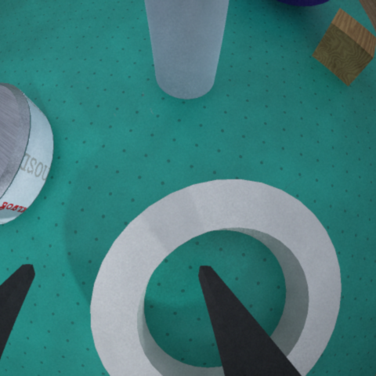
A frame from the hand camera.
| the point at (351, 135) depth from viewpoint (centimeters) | 13.7 |
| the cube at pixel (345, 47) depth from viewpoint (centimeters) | 12.2 |
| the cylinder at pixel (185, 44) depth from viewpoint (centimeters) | 8.9 |
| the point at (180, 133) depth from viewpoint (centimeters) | 12.7 |
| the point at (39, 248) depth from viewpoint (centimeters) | 10.8 |
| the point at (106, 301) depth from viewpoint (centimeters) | 8.4 |
